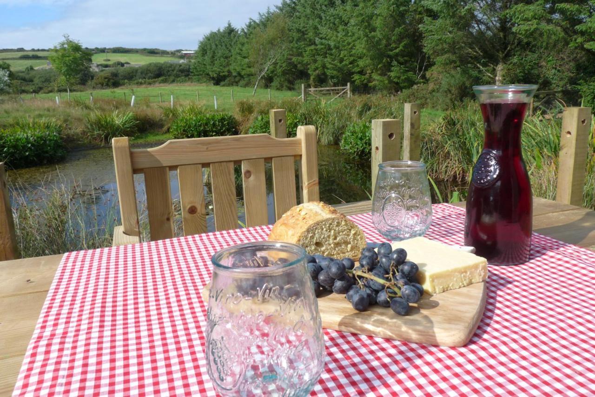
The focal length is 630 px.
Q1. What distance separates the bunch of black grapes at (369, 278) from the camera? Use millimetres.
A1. About 640 mm

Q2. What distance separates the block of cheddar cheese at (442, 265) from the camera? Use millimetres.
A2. About 670 mm

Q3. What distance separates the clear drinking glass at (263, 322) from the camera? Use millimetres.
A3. About 484 mm

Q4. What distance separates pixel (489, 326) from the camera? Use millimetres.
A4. About 630 mm

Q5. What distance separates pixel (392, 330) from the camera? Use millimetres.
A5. About 604 mm

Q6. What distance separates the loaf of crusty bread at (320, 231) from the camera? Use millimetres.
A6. About 766 mm

